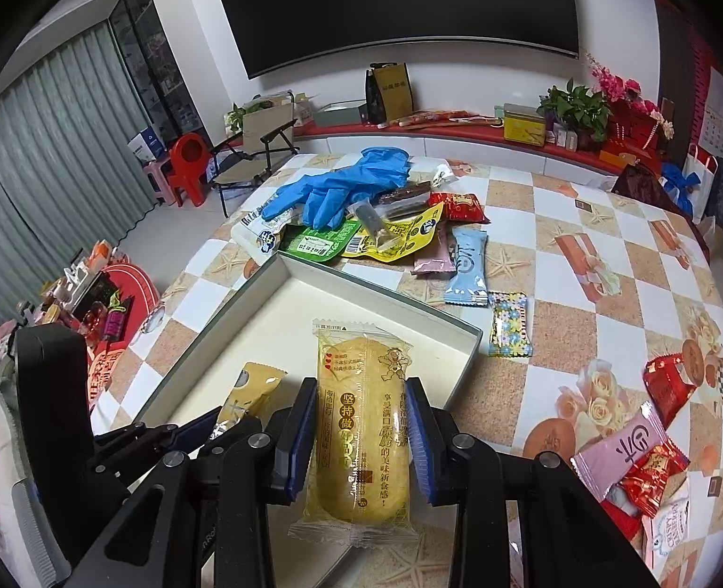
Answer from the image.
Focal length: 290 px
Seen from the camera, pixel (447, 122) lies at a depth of 111.5 cm.
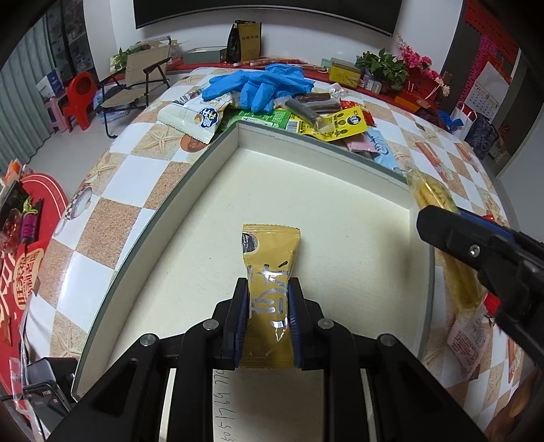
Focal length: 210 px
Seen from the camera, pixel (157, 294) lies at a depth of 13.6 cm.
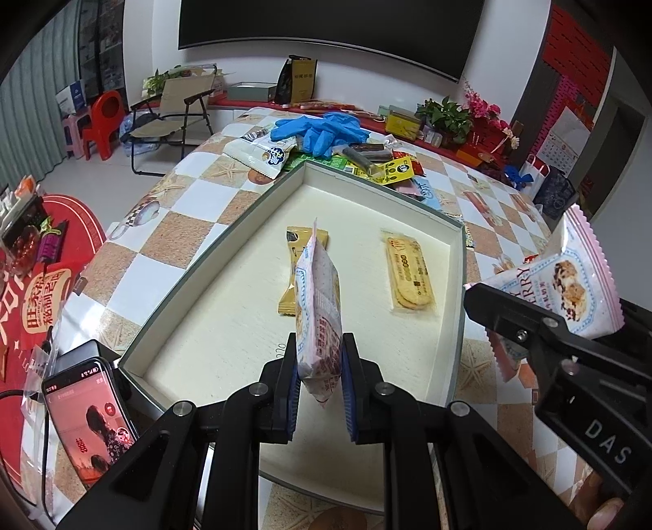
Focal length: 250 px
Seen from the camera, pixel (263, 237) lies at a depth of 23.8 cm.
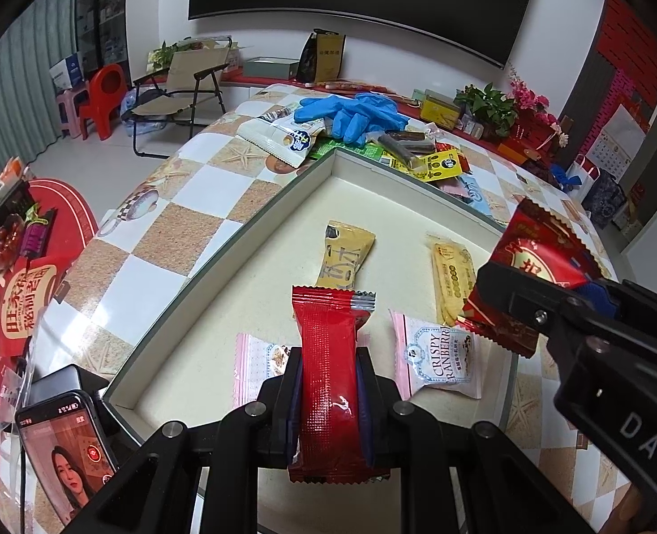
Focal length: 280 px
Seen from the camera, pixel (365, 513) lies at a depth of 10.9 cm.
